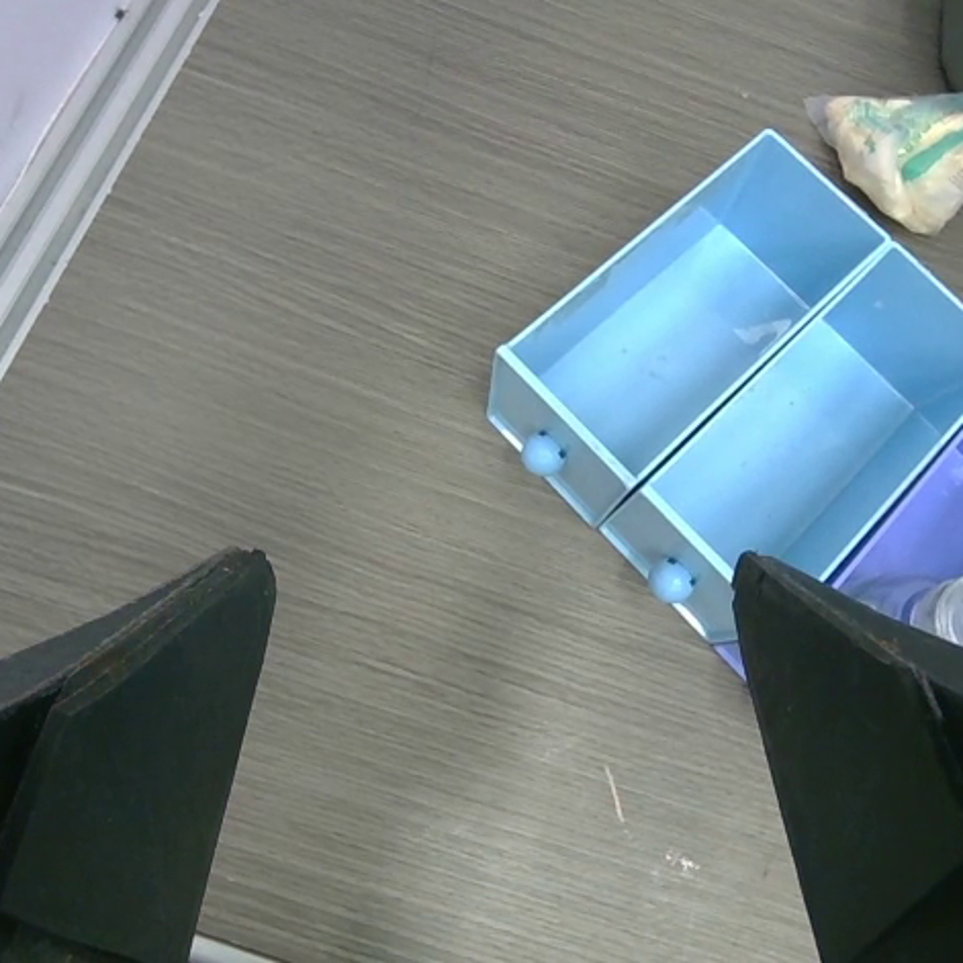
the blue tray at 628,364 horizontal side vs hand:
Right.
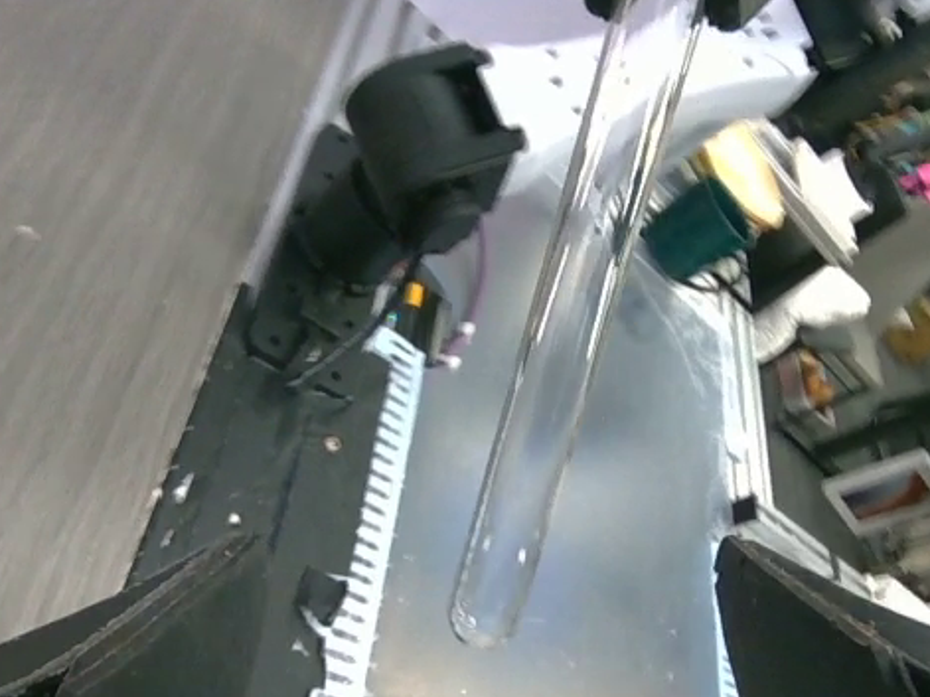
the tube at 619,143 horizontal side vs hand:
Right.
